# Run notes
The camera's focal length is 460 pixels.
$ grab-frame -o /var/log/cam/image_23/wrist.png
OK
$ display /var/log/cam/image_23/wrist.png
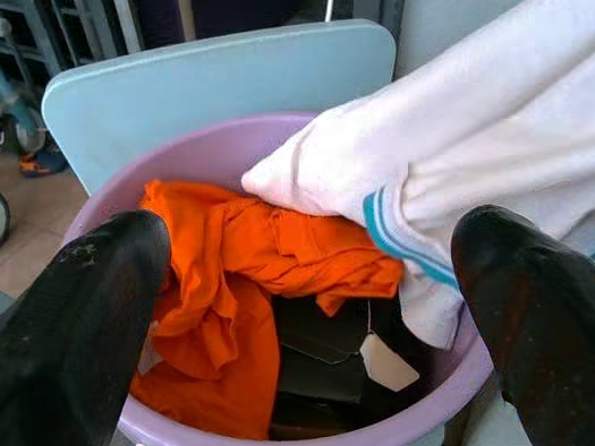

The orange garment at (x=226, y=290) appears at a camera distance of 0.374 m.
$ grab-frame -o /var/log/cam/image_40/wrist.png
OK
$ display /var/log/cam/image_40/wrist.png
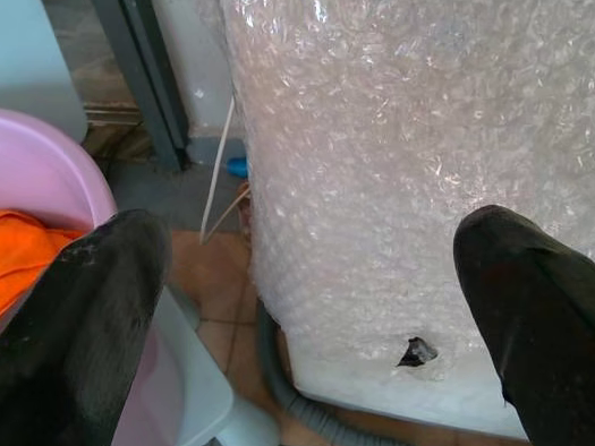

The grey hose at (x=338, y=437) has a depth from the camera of 0.738 m.
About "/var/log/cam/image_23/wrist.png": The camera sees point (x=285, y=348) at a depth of 0.389 m.
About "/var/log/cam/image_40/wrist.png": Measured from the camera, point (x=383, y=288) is 0.243 m away.
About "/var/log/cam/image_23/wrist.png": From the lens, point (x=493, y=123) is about 0.269 m away.
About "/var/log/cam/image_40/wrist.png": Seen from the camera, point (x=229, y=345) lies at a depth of 0.836 m.
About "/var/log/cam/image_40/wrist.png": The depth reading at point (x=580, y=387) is 0.063 m.
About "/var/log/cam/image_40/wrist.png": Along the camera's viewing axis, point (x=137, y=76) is 0.835 m out.
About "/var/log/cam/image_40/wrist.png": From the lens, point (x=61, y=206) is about 0.341 m away.
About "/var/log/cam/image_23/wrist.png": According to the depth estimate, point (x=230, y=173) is 0.466 m from the camera.
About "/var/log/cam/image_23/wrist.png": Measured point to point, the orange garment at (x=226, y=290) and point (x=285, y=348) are 0.071 m apart.
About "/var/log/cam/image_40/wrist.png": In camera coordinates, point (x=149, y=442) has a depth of 0.411 m.
